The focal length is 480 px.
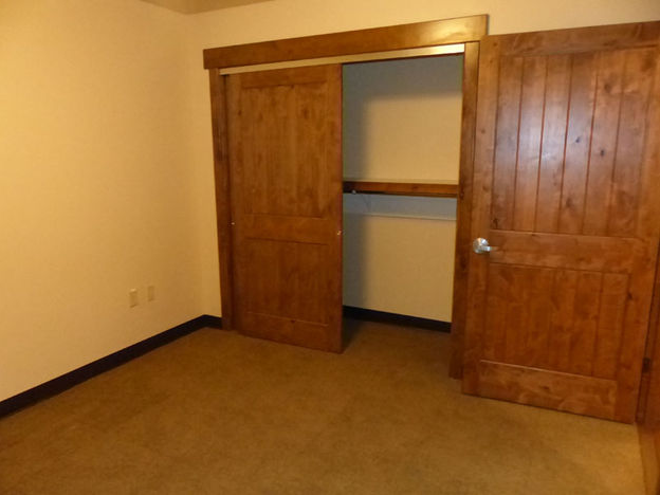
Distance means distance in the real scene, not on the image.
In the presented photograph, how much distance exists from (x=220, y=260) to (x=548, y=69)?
2.63 m

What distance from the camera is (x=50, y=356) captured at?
2.84 metres

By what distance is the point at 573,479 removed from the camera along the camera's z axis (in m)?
2.14

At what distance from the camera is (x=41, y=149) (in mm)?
2690

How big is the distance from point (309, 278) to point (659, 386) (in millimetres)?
2188

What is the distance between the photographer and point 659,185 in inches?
91.6

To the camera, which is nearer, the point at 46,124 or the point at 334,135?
the point at 46,124

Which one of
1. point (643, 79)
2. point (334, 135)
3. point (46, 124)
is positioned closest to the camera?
point (643, 79)

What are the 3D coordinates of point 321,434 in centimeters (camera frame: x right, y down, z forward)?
(-5, 98, 249)

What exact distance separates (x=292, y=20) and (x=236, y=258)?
1.78m

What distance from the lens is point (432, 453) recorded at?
91.9 inches

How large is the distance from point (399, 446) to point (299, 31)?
262 cm

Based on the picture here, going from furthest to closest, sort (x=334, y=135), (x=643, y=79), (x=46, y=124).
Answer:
(x=334, y=135) > (x=46, y=124) > (x=643, y=79)

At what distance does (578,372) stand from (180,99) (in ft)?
10.6

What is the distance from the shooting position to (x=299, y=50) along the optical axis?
3.17 meters

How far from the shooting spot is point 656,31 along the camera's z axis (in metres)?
2.23

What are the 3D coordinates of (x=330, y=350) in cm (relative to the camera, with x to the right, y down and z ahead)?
(0, 76, 350)

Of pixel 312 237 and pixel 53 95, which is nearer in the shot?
pixel 53 95

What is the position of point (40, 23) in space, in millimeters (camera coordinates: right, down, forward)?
(-1592, -1231, 2617)

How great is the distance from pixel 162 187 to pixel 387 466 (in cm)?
247

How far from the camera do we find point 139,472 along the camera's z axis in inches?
86.2

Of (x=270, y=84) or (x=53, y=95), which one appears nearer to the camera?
(x=53, y=95)

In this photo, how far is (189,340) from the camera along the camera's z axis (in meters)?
3.74
